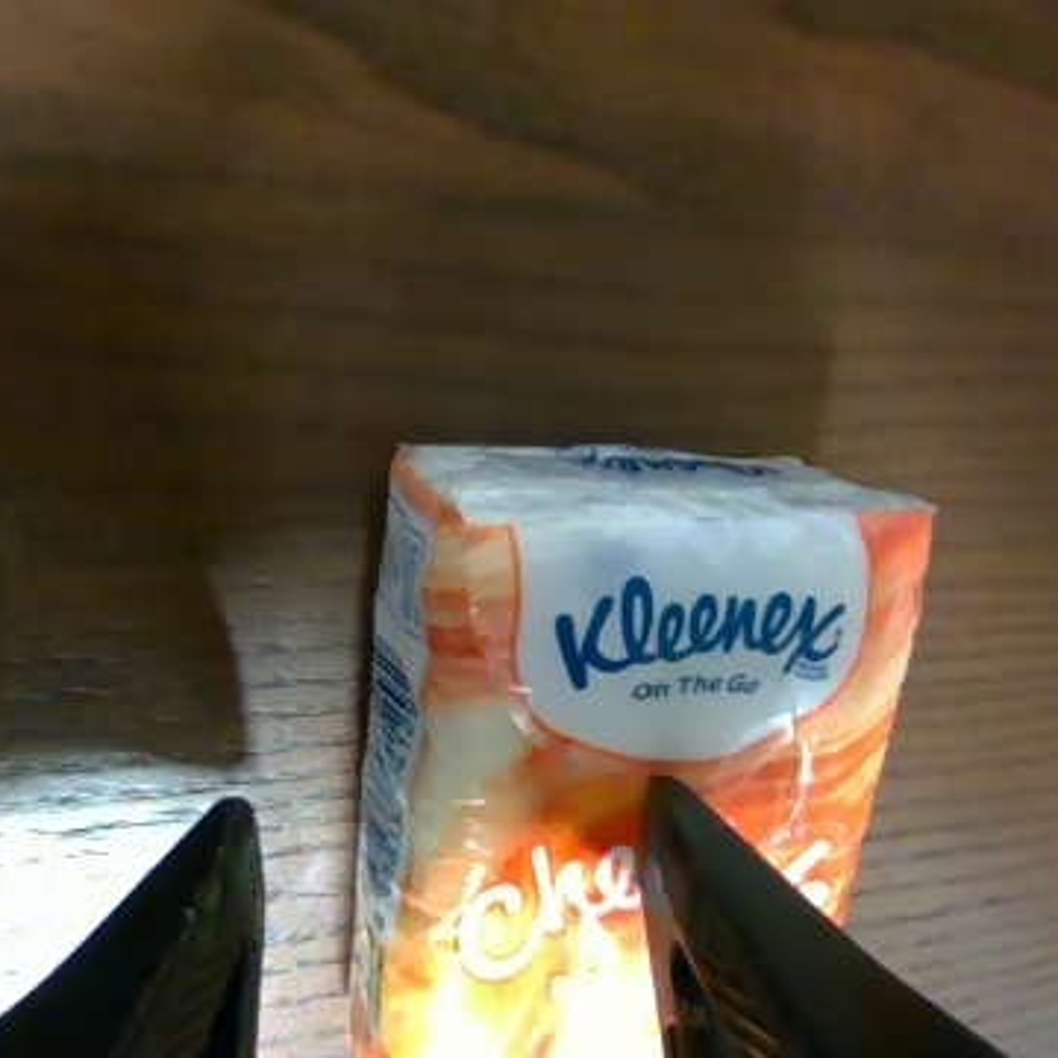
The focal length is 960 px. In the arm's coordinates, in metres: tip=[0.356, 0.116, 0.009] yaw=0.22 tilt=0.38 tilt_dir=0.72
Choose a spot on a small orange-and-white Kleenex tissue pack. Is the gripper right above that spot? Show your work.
Small orange-and-white Kleenex tissue pack: pixel (650, 603)
Going straight down, the gripper lands at: (426, 874)
Error right in the image ≈ 0.016 m
Error up in the image ≈ 0.030 m
Image right, in the arm's axes = (cos(yaw), sin(yaw)) = (cos(0.22), sin(0.22)) = (0.976, 0.218)
Image up, in the arm's axes = (-sin(yaw), cos(yaw)) = (-0.218, 0.976)
Move = error right * image right + error up * image up = 0.016 * (0.976, 0.218) + 0.030 * (-0.218, 0.976) = (0.009, 0.033) m
New position = tip + move = (0.356, 0.116) + (0.009, 0.033) = (0.365, 0.149) m
Length of the move = sqrt(0.009^2 + 0.033^2) = 0.034 m
Lined up (within 0.02 m)? 0.034 >= 0.02, so no
